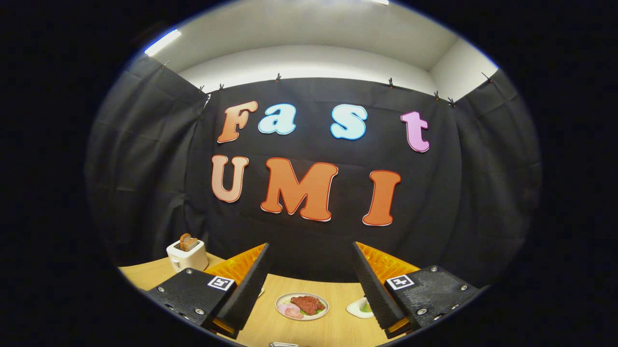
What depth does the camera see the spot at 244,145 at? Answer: 0.820 metres
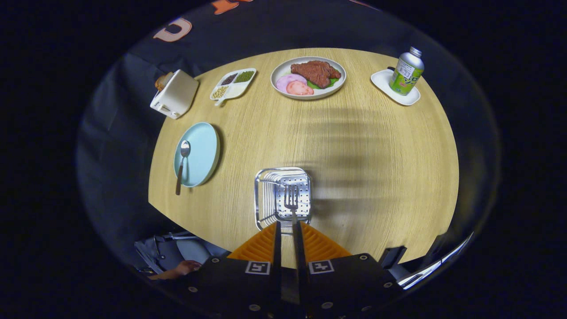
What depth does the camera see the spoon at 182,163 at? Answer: 0.371 metres
